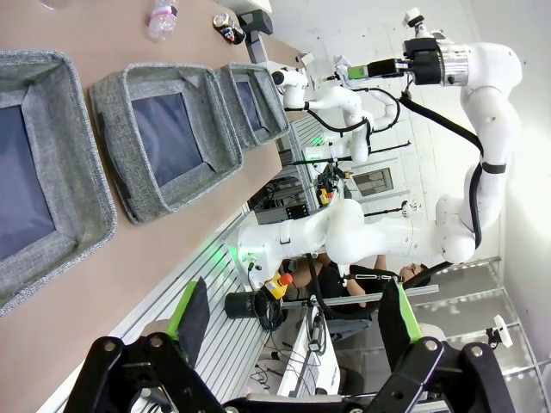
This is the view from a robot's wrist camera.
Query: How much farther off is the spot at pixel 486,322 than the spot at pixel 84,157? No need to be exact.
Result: 262 centimetres
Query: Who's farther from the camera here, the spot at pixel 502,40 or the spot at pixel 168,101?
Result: the spot at pixel 502,40
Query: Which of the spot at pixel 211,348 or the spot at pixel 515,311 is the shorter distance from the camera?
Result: the spot at pixel 211,348
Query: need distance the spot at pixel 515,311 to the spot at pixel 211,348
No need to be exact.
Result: 376 centimetres
